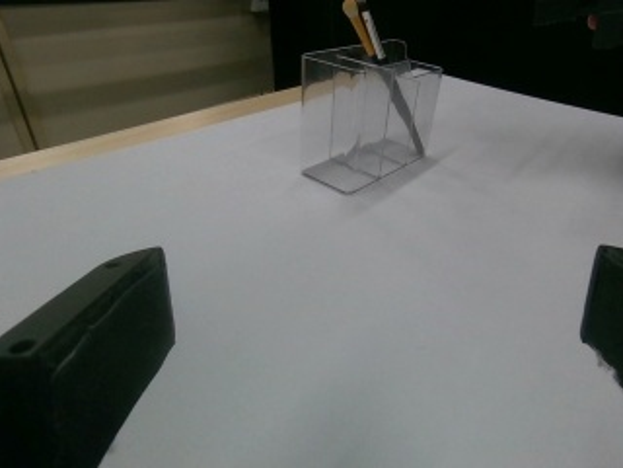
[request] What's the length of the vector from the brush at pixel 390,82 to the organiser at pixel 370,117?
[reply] roughly 31 millimeters
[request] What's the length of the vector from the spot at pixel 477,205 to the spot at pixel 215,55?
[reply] roughly 1613 millimeters
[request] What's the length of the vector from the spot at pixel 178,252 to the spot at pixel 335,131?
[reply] roughly 150 millimeters
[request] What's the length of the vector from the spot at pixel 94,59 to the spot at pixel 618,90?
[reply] roughly 1448 millimeters
